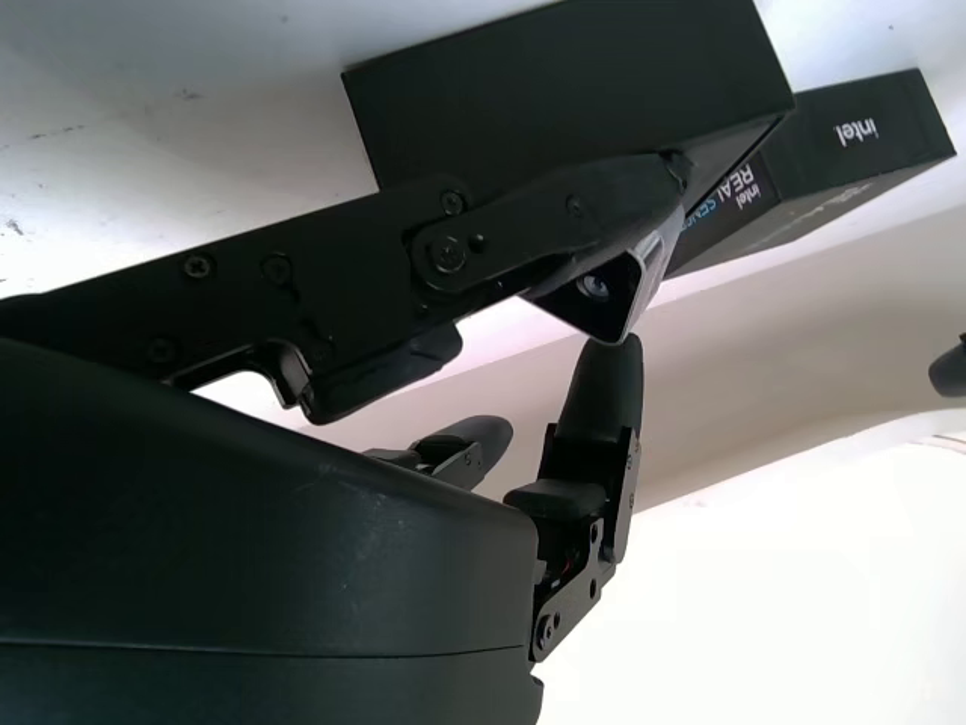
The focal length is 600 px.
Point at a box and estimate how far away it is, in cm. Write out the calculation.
Position in the image: (560, 76)
Opposite edges: (356, 122), (778, 67)
Size in the image = sqrt((778 - 356)^2 + (122 - 67)^2) = 426 px
Physical size ≈ 9.5 cm
Depth = focal length * physical size / size in the image = 600 * 9.5 / 426 = 13.4 cm
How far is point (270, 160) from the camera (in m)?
0.146
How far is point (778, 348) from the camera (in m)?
0.925
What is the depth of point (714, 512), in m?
0.970
